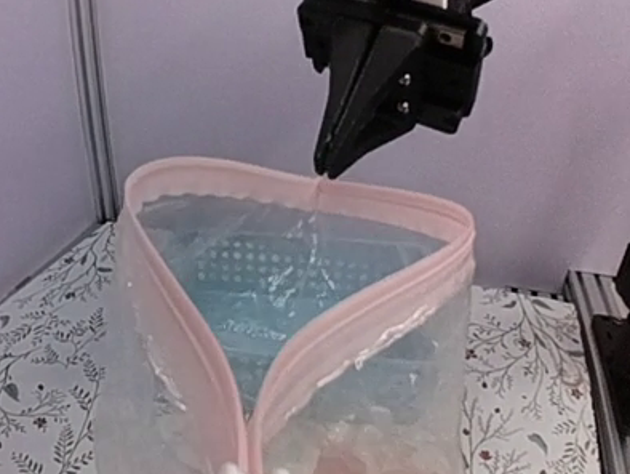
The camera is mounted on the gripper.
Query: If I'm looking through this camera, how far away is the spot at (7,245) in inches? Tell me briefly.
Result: Maybe 25.4 in.
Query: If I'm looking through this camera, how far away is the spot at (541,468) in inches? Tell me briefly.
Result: Maybe 17.2 in.
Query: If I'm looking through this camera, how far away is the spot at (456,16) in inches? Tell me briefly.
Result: Maybe 10.2 in.
